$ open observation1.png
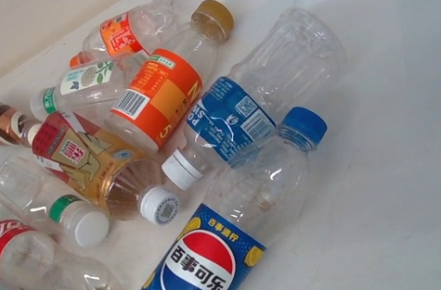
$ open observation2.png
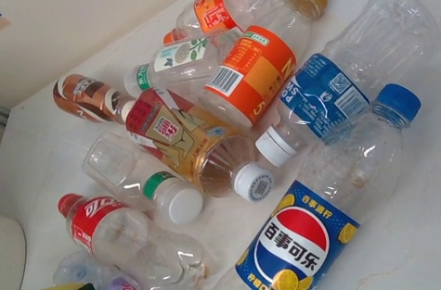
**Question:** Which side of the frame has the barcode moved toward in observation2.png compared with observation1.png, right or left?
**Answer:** right

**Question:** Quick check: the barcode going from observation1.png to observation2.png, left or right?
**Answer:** right

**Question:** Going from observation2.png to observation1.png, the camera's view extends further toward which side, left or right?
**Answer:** right

